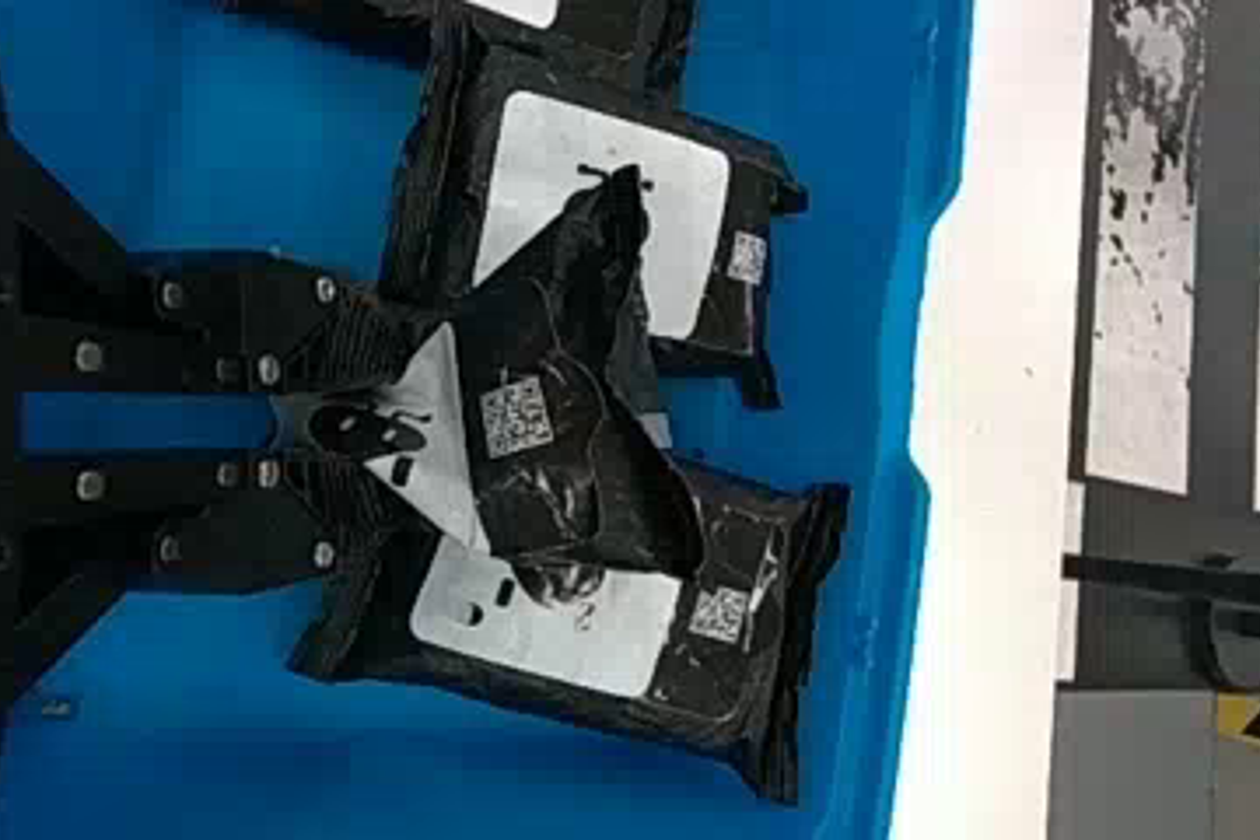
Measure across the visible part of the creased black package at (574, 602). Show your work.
True span ≈ 12.1 cm
Edges: (365, 565), (810, 644)
Span in pixels = √((810 - 365)² + (644 - 565)²) = 452 px
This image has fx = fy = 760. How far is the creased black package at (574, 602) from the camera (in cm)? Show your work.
Depth = focal length · true span / span in pixels = 760 · 12.1 / 452 = 20.3 cm
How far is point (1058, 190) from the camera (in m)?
0.372
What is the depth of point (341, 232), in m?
0.215
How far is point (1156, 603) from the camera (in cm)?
171.2
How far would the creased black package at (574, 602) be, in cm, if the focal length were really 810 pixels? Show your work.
Depth = focal length · true span / span in pixels = 810 · 12.1 / 452 = 21.7 cm
